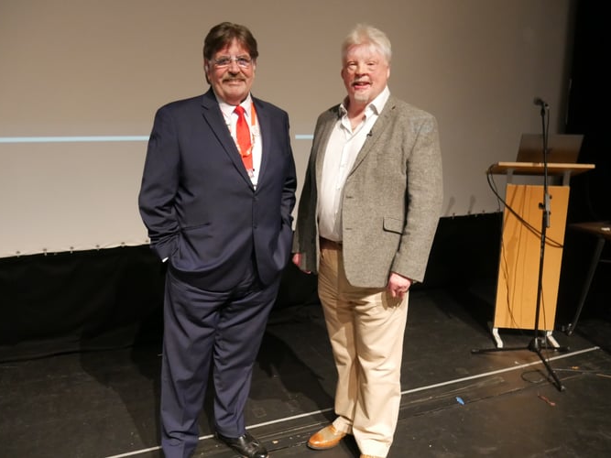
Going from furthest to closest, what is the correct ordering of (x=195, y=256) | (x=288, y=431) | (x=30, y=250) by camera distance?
(x=30, y=250) > (x=288, y=431) > (x=195, y=256)

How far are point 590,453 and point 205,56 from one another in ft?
7.30

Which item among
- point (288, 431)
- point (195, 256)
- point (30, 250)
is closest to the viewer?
point (195, 256)

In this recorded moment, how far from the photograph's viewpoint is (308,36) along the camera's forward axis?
353cm

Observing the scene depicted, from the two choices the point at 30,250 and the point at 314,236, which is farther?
the point at 30,250

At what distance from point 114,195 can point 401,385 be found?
1932 mm

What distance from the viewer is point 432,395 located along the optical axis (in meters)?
2.82

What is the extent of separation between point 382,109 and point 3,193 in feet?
7.03

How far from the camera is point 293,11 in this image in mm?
3451

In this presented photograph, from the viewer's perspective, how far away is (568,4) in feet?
14.6

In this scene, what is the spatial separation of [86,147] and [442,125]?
98.6 inches

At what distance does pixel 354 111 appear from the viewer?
2098 mm

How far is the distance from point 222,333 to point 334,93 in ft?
6.79

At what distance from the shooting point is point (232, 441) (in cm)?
235

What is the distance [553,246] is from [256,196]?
211 cm

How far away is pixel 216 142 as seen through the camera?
6.38 feet

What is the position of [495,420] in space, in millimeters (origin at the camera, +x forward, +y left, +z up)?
(2588, -881, -891)

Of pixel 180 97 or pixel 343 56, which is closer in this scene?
pixel 343 56

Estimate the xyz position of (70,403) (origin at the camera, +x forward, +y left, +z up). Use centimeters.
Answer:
(272, 115, -86)

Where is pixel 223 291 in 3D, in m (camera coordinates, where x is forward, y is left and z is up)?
(2.07, 0.30, -0.23)

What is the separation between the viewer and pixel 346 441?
7.92ft

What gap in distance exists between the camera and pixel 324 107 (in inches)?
145

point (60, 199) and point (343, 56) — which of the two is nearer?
point (343, 56)
